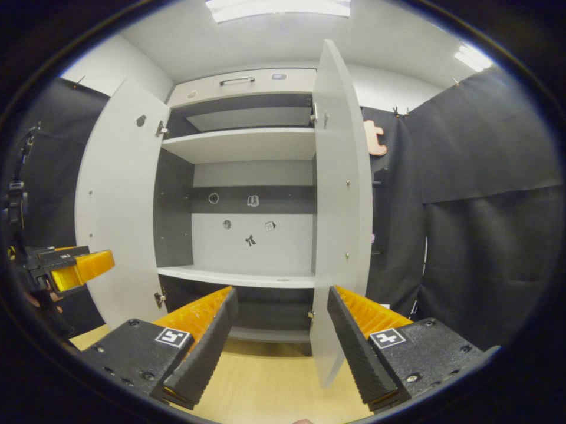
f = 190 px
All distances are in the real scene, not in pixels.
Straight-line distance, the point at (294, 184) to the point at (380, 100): 39.3 cm.
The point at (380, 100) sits 36.8 cm from the camera.
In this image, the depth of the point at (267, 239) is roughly 26.3 cm.
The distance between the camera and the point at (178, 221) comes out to 22.8 cm.
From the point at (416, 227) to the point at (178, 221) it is 43.9 cm.
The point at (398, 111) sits 35.9 cm from the camera.
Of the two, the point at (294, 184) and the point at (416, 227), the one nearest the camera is the point at (294, 184).
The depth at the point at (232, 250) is 26.3 cm.
